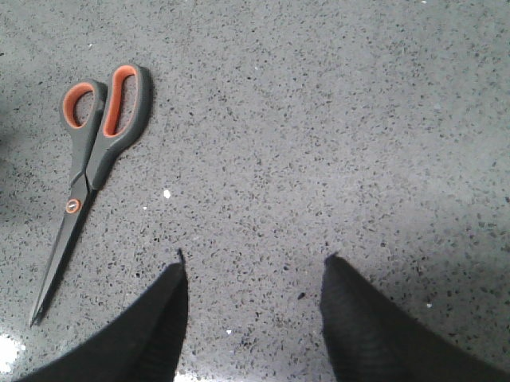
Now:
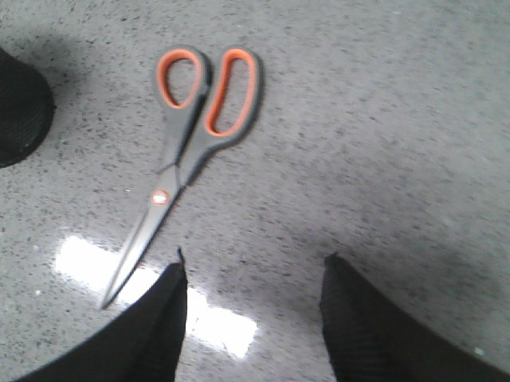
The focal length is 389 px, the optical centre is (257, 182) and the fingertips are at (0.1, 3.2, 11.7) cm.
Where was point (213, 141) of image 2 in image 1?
[111, 142]
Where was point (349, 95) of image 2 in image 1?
[225, 67]
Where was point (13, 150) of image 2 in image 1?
out of view
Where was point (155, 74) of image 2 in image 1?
[62, 110]
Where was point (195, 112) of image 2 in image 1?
[95, 126]
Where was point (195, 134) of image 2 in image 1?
[95, 142]
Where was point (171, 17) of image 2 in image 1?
[75, 66]
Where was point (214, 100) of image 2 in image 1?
[109, 110]
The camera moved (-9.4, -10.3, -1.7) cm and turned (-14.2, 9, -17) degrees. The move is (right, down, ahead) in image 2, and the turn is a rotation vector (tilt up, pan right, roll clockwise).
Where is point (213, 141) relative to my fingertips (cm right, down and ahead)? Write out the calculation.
Match in image 1: (111, 142)
Lens distortion: small
With the camera's turn undone = (111, 142) rotated by (14.2, -9, 17) degrees = (59, -25)
Disparity in y = -25 - 141 = -166 px
Pixels from centre = -25 - 182 = -207 px
Depth = (focal length * move down - pixels from centre * move ahead) / disparity = (389 * (-10.3) - (-207) * (-1.7)) / (-166) = (-4006.7 - 351.9) / (-166) = -4358.6 / (-166) = 26.3 cm
Right of the camera = (x - centre x) * depth / focal length = (213 - 257) * 26.3 / 389 = -3.0 cm
Down from the camera = (y - centre y) * depth / focal length = (141 - 182) * 26.3 / 389 = -2.8 cm
Offset = (right, down, depth) - fingertips = (-3.0, -2.8, 26.3) - (0.1, 3.2, 11.7) = (-3.1, -6.0, 14.6) cm
If I closed now, would that point be between the fingertips? no
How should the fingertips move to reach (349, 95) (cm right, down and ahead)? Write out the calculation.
Match in image 1: (225, 67)
Lens distortion: small
With the camera's turn undone = (225, 67) rotated by (14.2, -9, 17) degrees = (211, -66)
Disparity in y = -66 - 95 = -161 px
Pixels from centre = -66 - 182 = -248 px
Depth = (focal length * move down - pixels from centre * move ahead) / disparity = (389 * (-10.3) - (-248) * (-1.7)) / (-161) = (-4006.7 - 421.6) / (-161) = -4428.3 / (-161) = 27.5 cm
Right of the camera = (x - centre x) * depth / focal length = (349 - 257) * 27.5 / 389 = 6.5 cm
Down from the camera = (y - centre y) * depth / focal length = (95 - 182) * 27.5 / 389 = -6.2 cm
Offset = (right, down, depth) - fingertips = (6.5, -6.2, 27.5) - (0.1, 3.2, 11.7) = (6.4, -9.4, 15.8) cm
If I closed now, would that point be between the fingertips? no
